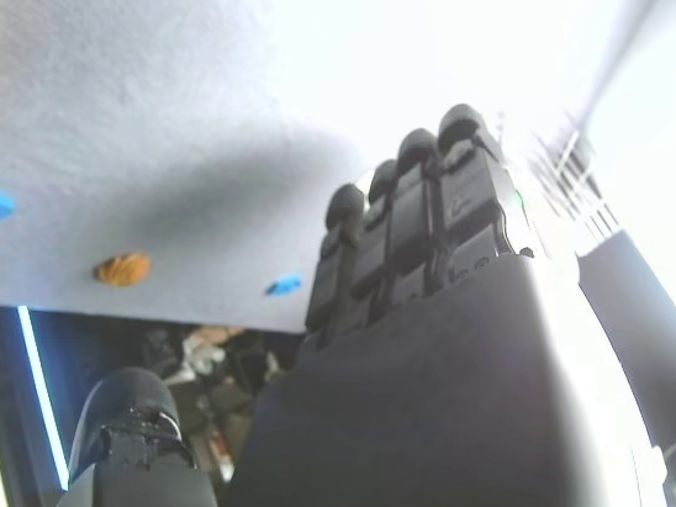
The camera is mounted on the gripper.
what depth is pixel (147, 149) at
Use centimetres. Around 25.3 centimeters.
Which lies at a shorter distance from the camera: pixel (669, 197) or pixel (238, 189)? Pixel (238, 189).
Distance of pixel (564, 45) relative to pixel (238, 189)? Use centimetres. Around 33.2 centimeters.
